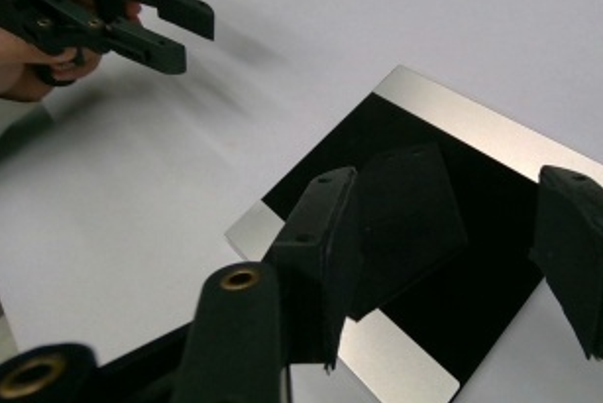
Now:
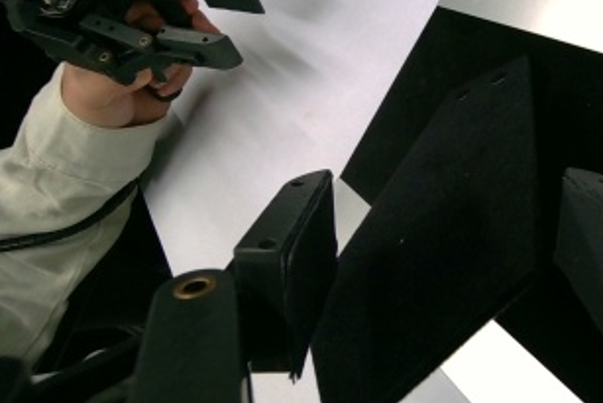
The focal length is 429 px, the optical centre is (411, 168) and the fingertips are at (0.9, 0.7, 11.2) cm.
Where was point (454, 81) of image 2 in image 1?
[380, 147]
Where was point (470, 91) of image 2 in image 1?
[394, 155]
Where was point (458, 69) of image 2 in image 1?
[383, 140]
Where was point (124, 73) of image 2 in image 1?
[56, 44]
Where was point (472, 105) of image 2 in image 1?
[398, 165]
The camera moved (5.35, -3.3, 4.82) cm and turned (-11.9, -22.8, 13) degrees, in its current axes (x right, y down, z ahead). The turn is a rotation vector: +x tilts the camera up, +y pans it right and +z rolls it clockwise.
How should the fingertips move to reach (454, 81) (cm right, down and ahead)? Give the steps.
Same point in image 1: (380, 147)
Lens distortion: small
With the camera's turn undone = (380, 147) rotated by (11.9, 22.8, -13) degrees = (542, 39)
Parallax in x = 542 - 454 = 88 px
Pixels from centre = 542 - 411 = 131 px
Depth = (focal length * move right - pixels from centre * move ahead) / parallax = (429 * 5.35 - 131 * 4.82) / 88 = (2295.15 - 631.42) / 88 = 1663.73 / 88 = 18.9 cm
Right of the camera = (x - centre x) * depth / focal length = (454 - 411) * 18.9 / 429 = 1.9 cm
Down from the camera = (y - centre y) * depth / focal length = (81 - 168) * 18.9 / 429 = -3.8 cm
Offset = (right, down, depth) - fingertips = (1.9, -3.8, 18.9) - (0.9, 0.7, 11.2) = (1.0, -4.5, 7.7) cm
Between the fingers? no
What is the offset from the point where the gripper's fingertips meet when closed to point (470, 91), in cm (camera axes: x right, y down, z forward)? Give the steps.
Same point in image 1: (394, 155)
Lens distortion: small
With the camera's turn undone = (394, 155) rotated by (11.9, 22.8, -13) degrees = (559, 43)
Parallax in x = 559 - 470 = 89 px
Pixels from centre = 559 - 411 = 148 px
Depth = (focal length * move right - pixels from centre * move ahead) / parallax = (429 * 5.35 - 148 * 4.82) / 89 = (2295.15 - 713.36) / 89 = 1581.79 / 89 = 17.8 cm
Right of the camera = (x - centre x) * depth / focal length = (470 - 411) * 17.8 / 429 = 2.4 cm
Down from the camera = (y - centre y) * depth / focal length = (91 - 168) * 17.8 / 429 = -3.2 cm
Offset = (right, down, depth) - fingertips = (2.4, -3.2, 17.8) - (0.9, 0.7, 11.2) = (1.5, -3.9, 6.6) cm
Between the fingers? no
